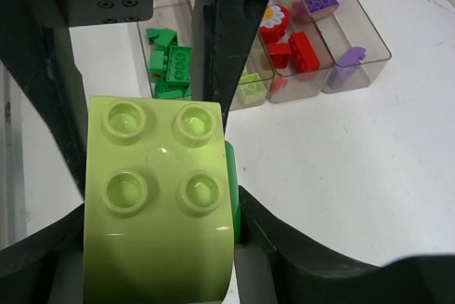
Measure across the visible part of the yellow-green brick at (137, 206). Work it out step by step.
Physical span ~ 4.0 cm
Edge pixels: (86, 205), (231, 208)
Span in the image = sqrt((231 - 86)**2 + (208 - 205)**2) = 145 px
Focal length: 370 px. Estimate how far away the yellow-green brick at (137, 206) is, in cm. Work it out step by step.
Depth = focal length * physical span / span in the image = 370 * 4.0 / 145 = 10.2 cm
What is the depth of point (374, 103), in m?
0.505
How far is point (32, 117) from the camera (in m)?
0.503
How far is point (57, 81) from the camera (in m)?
0.117
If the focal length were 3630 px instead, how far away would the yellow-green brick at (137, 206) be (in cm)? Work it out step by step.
Depth = focal length * physical span / span in the image = 3630 * 4.0 / 145 = 100.1 cm
